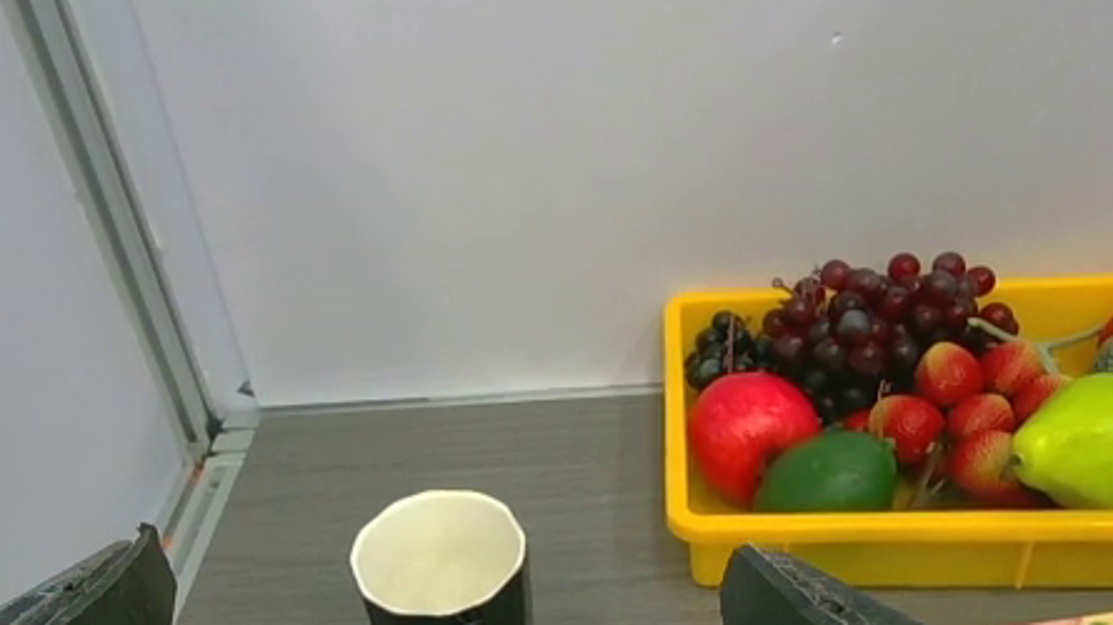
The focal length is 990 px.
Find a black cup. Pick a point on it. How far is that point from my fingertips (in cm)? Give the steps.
Where the fingertips would meet: at (453, 573), depth ≈ 14.9 cm
Black cup: at (441, 561), depth ≈ 50.5 cm
Ahead = object depth - fingertip depth = 50.5 - 14.9 = 35.6 cm
Right of the fingertips ≈ -1.4 cm
Down from the fingertips ≈ 3.7 cm
Straight-line distance = √(ahead² + right² + down²) = √(35.6² + (-1.4)² + 3.7²) = 35.8 cm
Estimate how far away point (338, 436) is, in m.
0.73
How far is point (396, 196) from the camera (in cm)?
67.8
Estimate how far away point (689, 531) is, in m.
0.53
